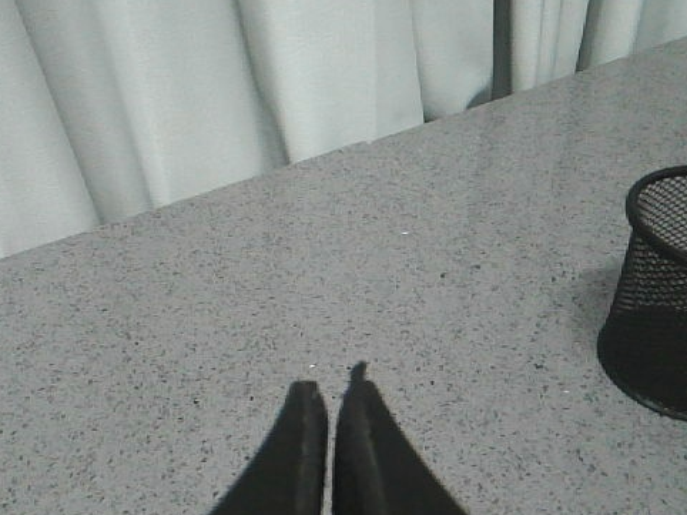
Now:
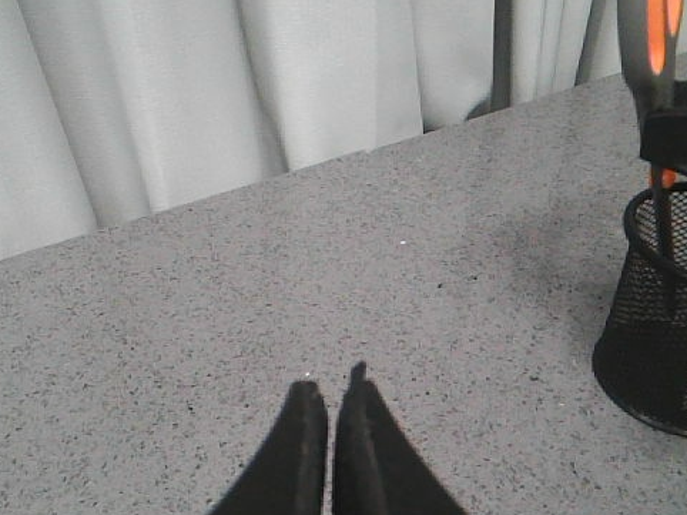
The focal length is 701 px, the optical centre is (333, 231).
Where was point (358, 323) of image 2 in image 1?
[361, 314]
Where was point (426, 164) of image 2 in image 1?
[428, 154]
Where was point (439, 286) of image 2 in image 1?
[442, 275]
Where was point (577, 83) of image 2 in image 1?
[578, 69]
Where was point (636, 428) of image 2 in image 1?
[642, 414]
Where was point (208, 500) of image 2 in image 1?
[215, 492]
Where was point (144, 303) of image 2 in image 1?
[147, 298]
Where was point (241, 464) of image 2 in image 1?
[247, 456]
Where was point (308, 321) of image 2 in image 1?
[312, 313]
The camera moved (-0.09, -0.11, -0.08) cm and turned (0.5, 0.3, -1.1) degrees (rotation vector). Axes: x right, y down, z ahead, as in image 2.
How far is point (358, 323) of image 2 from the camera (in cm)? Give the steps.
In image 1: (361, 314)
Lens distortion: small
Without the rotation = (361, 314) rotated by (-0.5, -0.3, 1.1) degrees = (356, 321)
Shift in x = 356 − 358 = -2 px, too small to triangulate
Estimated depth ≈ 42.3 cm
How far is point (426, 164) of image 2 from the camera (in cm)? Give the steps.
In image 1: (428, 154)
Lens distortion: small
Without the rotation = (428, 154) rotated by (-0.5, -0.3, 1.1) degrees = (426, 162)
Shift in y = 162 − 164 = -2 px, too small to triangulate
Estimated depth ≈ 57.1 cm
